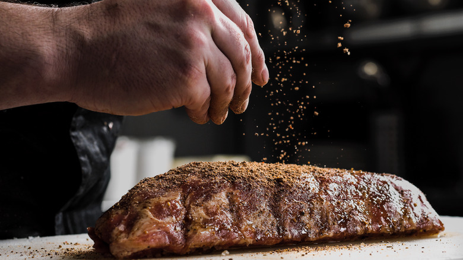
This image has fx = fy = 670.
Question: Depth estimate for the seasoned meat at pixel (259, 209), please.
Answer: The depth is 56.5 cm.

